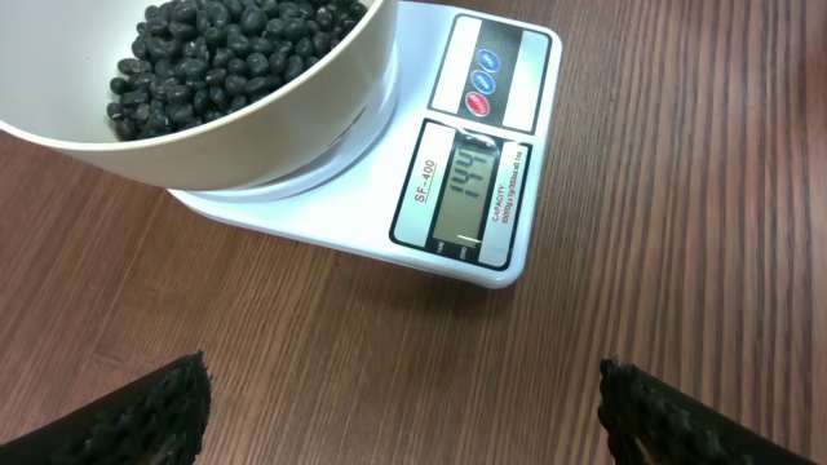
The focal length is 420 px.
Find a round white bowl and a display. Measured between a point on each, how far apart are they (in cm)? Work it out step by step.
Round white bowl: at (67, 39), depth: about 19.1 cm
Display: at (458, 227), depth: about 19.4 cm
Gap in the image plane: about 19.9 cm
Depth gap = 19.4 - 19.1 = 0.3 cm
Straight-line distance = sqrt(gap in the image plane^2 + depth gap^2) = sqrt(19.9^2 + 0.3^2) = 19.9 cm
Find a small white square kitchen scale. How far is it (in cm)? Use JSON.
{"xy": [415, 198], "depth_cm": 19.8}
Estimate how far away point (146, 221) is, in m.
0.23
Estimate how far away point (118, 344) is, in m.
0.21
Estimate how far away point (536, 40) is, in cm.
22.9
